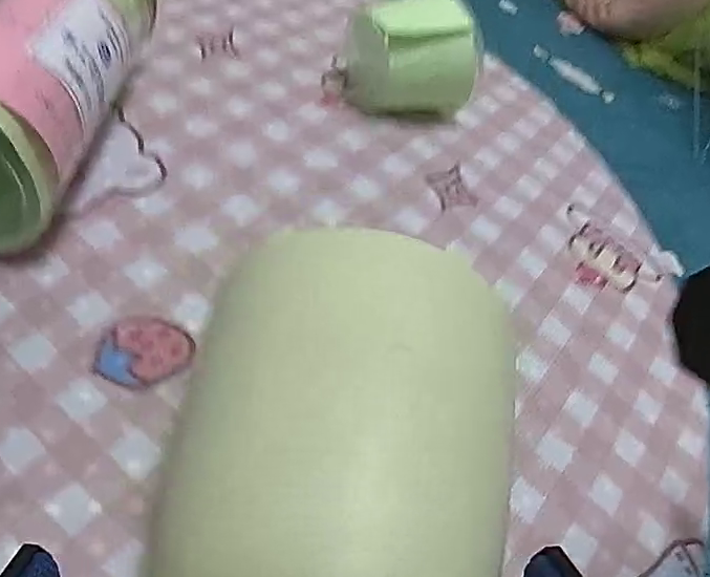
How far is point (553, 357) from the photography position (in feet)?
0.795

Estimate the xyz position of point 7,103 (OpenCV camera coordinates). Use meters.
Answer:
(-0.100, -0.058, 0.168)

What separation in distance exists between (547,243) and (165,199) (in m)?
0.166

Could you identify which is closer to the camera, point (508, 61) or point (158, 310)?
point (158, 310)

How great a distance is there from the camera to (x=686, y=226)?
0.902 meters

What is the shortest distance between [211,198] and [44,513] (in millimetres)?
137

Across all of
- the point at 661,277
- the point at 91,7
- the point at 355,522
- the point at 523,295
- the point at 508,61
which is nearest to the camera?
the point at 355,522

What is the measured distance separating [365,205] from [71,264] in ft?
0.393

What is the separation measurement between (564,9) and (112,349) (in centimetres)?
147.5

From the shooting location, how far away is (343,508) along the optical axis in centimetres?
11.2

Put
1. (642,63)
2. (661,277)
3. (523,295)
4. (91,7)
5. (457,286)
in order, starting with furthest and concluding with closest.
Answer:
(642,63) → (661,277) → (523,295) → (91,7) → (457,286)

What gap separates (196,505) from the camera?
119mm

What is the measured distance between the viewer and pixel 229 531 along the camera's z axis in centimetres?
11.2

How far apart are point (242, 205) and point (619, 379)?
6.47 inches

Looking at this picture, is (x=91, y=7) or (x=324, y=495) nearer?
(x=324, y=495)

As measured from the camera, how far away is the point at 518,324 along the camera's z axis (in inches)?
9.77

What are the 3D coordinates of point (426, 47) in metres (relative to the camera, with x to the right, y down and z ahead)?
(0.034, -0.111, 0.283)

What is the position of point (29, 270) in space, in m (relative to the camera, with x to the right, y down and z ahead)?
(-0.112, -0.009, 0.205)

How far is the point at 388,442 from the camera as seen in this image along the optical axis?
4.74 inches

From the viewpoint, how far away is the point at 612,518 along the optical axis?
202mm

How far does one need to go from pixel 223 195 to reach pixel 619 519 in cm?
19.1

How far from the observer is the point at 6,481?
0.515ft

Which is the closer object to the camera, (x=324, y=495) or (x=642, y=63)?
(x=324, y=495)
